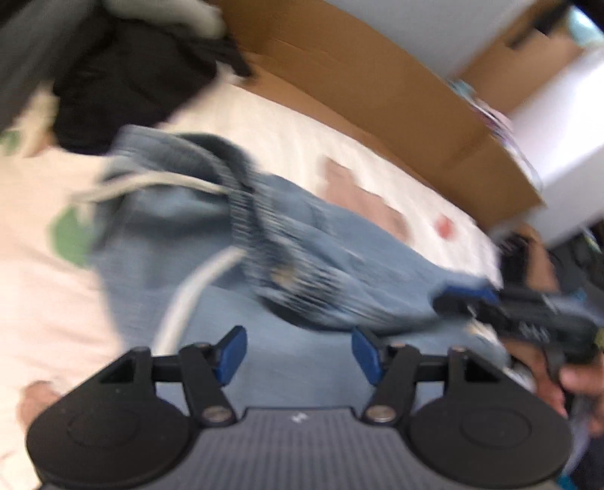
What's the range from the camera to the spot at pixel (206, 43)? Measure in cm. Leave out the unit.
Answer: 30.6
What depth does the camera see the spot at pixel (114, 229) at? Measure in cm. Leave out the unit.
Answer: 23.9
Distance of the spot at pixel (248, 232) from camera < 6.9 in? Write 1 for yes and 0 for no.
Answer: 0
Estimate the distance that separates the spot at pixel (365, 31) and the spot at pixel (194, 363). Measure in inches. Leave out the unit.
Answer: 24.5
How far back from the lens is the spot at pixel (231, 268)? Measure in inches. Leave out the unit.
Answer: 10.8
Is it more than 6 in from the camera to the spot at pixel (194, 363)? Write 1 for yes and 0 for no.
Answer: 0
